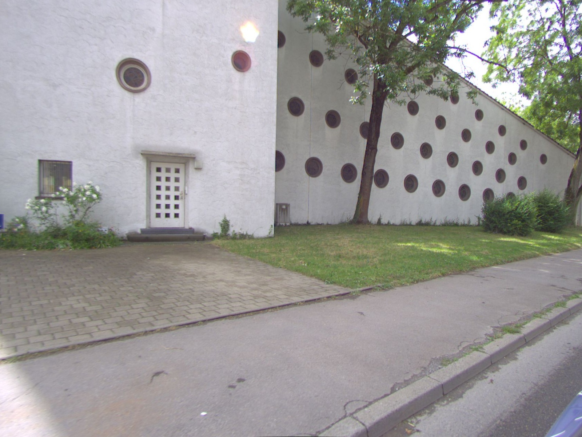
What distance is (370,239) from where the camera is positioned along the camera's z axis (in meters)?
12.0

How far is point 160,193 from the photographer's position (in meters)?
11.7

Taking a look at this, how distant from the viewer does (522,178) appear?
23.4 m

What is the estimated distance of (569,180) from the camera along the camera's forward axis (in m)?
24.9

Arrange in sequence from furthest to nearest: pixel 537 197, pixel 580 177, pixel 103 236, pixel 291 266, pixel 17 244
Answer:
pixel 580 177 → pixel 537 197 → pixel 103 236 → pixel 17 244 → pixel 291 266

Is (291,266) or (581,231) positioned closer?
(291,266)

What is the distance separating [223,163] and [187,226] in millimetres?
2299

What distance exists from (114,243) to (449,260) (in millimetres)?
8870

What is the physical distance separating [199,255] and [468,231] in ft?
40.7

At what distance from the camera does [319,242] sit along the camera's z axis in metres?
11.3

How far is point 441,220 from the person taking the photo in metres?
21.0

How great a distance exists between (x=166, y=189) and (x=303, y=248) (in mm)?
4949

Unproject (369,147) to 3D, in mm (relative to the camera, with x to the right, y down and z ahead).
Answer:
(3684, -3207, 16773)

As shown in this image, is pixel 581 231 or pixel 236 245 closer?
pixel 236 245

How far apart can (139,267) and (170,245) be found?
326cm

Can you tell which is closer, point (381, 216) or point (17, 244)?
point (17, 244)

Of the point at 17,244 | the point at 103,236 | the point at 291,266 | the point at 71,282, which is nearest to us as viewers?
the point at 71,282

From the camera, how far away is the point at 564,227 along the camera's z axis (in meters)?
18.7

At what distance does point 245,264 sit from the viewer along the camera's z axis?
7872 millimetres

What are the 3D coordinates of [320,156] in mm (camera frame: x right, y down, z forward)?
(1510, -3016, 18152)

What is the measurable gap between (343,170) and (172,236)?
10.3 metres

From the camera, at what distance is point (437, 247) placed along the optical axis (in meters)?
10.8

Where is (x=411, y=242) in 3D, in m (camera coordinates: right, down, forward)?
(3.84, 0.75, 11.44)
